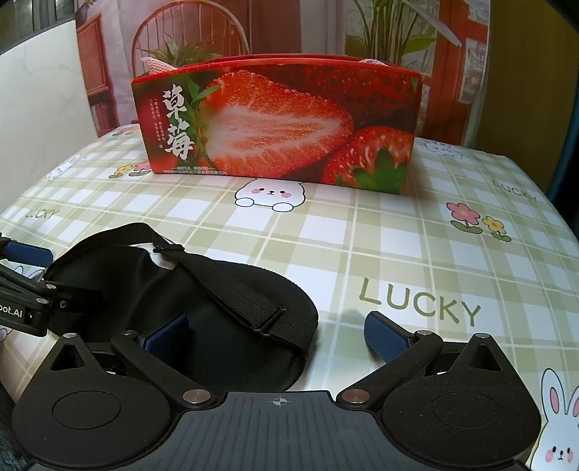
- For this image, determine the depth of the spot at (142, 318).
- That's 148 millimeters.
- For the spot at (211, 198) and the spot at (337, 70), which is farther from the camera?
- The spot at (211, 198).
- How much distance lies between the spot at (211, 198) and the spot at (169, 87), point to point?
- Somewhere around 136 millimeters.
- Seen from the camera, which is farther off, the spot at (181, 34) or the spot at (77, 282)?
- The spot at (181, 34), I'd say.
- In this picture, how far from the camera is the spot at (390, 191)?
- Close to 265 millimeters.
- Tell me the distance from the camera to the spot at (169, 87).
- Around 234 millimeters.
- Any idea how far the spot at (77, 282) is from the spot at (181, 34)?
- Just about 660 millimeters.
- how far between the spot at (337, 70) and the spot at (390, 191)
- Straight line: 136 millimeters.
